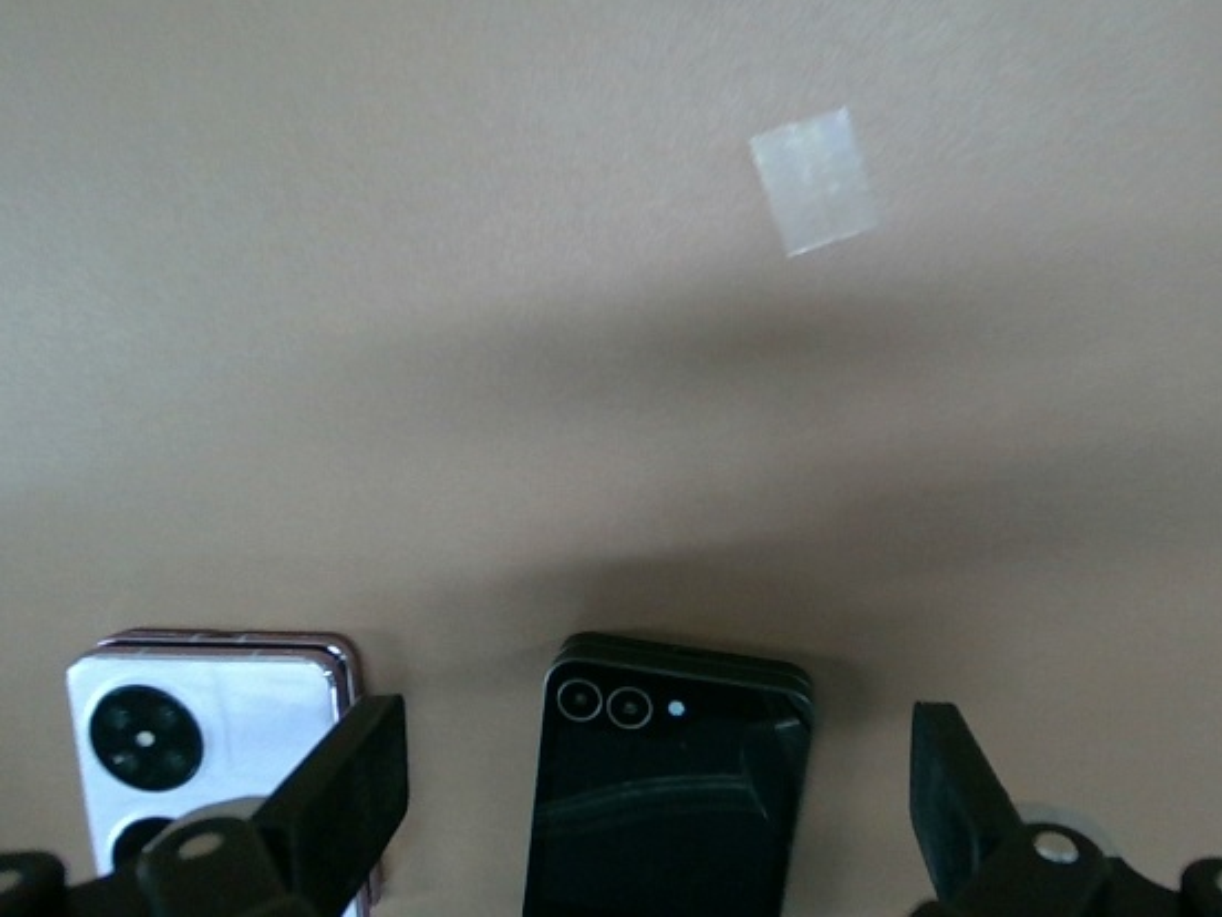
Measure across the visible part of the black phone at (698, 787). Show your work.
True span ≈ 7.0 cm
Edge pixels: (538, 772), (800, 798)
Span in the image = √((800 − 538)² + (798 − 772)²) = 263 px
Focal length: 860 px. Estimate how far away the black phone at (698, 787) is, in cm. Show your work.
Depth = focal length × true span / span in the image = 860 × 7.0 / 263 = 22.9 cm
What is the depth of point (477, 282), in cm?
21.7
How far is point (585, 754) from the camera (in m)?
0.23
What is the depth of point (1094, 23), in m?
0.20
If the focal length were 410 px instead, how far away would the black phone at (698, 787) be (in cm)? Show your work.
Depth = focal length × true span / span in the image = 410 × 7.0 / 263 = 10.9 cm
